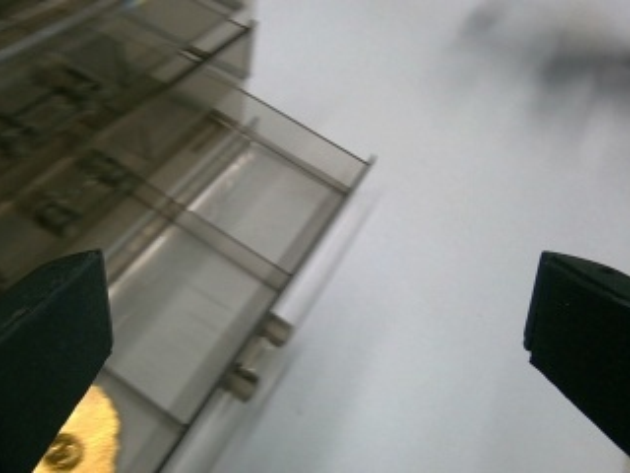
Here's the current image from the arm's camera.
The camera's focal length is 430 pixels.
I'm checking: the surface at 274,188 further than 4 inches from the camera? Yes.
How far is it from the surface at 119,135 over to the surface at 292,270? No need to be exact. They're about 4 inches apart.
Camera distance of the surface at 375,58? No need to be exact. 13 inches from the camera.
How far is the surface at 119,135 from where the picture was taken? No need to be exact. I'd estimate 6 inches.
